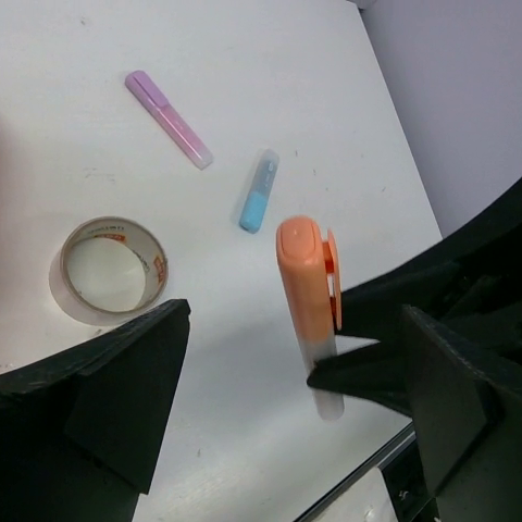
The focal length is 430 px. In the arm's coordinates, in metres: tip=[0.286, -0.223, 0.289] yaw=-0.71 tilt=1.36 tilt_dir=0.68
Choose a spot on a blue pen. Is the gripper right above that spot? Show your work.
Blue pen: at (258, 198)
Spot straight below the gripper: (290, 312)
Gap right in the image ≈ 0.138 m (measured parallel to the ground, though from here the point appears left of the landing spot)
Gap up in the image ≈ 0.223 m
Image right, in the arm's axes = (cos(yaw), sin(yaw)) = (cos(-0.71), sin(-0.71)) = (0.758, -0.652)
Image up, in the arm's axes = (-sin(yaw), cos(yaw)) = (0.652, 0.758)
Move = gap right × image right + gap up × image up = 0.138 × (0.758, -0.652) + 0.223 × (0.652, 0.758) = (0.250, 0.079) m
Goal = tip + move = (0.286, -0.223) + (0.250, 0.079) = (0.536, -0.144) m
Distance to move = √(0.250² + 0.079²) = 0.262 m
Lined up (within 0.02 m)? 0.262 ≥ 0.02, so no
